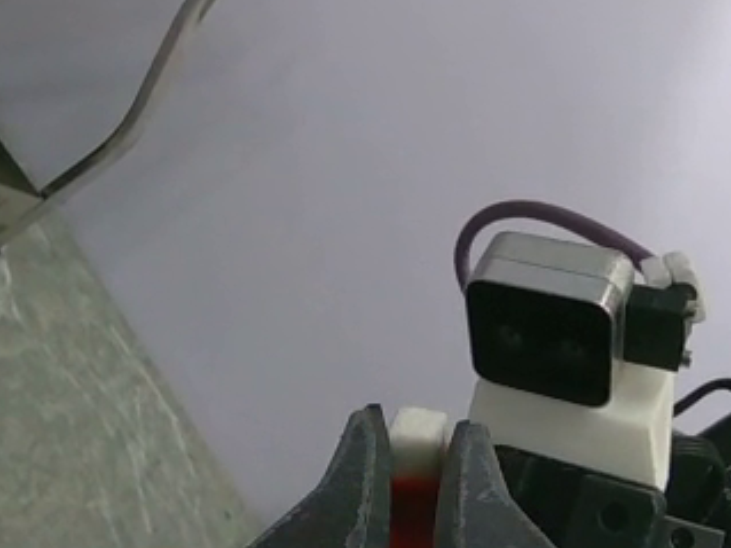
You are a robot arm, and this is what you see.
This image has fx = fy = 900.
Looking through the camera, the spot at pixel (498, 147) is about 86 cm away.
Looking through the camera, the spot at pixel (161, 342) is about 89 cm away.
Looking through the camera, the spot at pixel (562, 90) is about 85 cm away.
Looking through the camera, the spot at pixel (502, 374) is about 25 cm away.
